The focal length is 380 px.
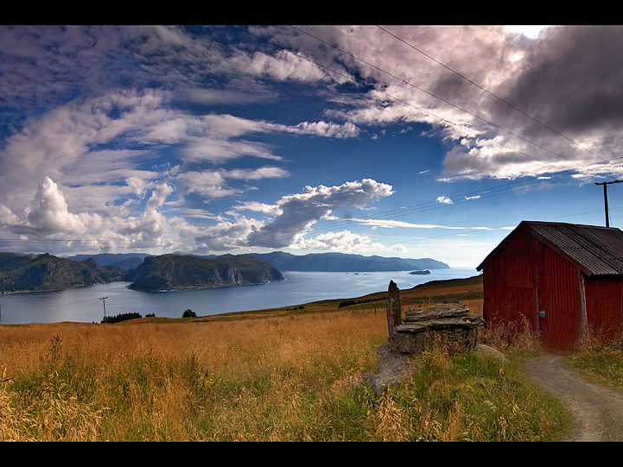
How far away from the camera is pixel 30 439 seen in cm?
551

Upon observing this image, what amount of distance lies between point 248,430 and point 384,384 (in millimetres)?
3827

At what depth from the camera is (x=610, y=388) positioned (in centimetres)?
1168

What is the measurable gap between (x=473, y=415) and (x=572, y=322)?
14482 mm

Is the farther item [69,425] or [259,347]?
[259,347]

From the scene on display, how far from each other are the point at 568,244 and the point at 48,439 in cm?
2191

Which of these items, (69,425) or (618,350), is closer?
(69,425)

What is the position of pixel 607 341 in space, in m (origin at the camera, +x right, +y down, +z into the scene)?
(13.45, 4.99, 18.98)

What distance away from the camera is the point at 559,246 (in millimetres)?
19064

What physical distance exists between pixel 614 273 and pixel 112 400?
21351mm

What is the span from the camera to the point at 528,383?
1024 centimetres

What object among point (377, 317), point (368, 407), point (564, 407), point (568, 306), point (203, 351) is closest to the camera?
point (368, 407)

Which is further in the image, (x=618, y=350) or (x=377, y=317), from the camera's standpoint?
(x=377, y=317)

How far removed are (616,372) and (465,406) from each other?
8663 millimetres

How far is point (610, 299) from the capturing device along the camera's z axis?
19.4m

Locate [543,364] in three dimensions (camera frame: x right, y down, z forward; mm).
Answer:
(8813, 5062, 15597)

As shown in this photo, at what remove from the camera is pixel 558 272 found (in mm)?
19243

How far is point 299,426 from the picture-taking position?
6519 mm

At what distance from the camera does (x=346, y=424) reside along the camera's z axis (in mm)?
6971

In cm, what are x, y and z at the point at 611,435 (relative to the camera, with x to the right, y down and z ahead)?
(546, 373, 760)

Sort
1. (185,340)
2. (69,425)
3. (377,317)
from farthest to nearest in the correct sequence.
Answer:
(377,317) > (185,340) > (69,425)

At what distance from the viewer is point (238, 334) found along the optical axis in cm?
1834

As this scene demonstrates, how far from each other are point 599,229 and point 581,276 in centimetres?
788
